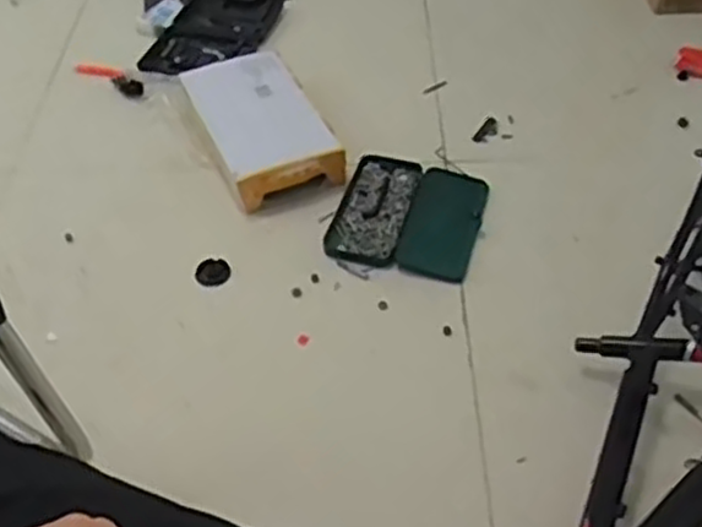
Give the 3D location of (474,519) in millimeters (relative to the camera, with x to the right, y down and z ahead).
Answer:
(166, 340, 1132)

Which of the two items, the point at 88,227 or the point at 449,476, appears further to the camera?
the point at 88,227

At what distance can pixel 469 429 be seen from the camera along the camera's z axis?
3.956ft

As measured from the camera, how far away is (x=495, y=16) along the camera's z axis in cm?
191.4

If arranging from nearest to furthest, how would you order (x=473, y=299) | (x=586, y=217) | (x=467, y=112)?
(x=473, y=299) → (x=586, y=217) → (x=467, y=112)

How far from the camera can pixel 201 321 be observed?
133.3 centimetres

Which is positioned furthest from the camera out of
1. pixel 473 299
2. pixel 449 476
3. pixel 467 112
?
pixel 467 112

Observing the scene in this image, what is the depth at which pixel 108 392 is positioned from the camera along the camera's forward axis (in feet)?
4.153

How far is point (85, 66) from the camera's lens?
1.706m

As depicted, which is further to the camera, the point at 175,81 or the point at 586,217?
the point at 175,81

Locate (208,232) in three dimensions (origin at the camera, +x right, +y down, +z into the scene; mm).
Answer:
(-237, -53, 1431)

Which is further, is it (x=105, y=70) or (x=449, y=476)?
(x=105, y=70)

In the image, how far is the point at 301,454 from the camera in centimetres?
122.3

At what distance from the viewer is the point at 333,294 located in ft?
4.427

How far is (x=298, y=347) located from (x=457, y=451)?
289 millimetres

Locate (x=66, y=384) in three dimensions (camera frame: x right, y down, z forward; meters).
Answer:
(-0.414, 0.175, 1.275)

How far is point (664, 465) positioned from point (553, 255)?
39.1 cm

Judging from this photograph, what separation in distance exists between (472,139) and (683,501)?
810 mm

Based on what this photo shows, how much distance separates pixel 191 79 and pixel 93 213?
331 millimetres

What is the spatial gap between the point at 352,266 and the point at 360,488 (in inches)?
14.31

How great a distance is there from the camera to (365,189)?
1486mm

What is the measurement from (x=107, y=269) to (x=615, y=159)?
933 mm

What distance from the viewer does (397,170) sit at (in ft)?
4.995
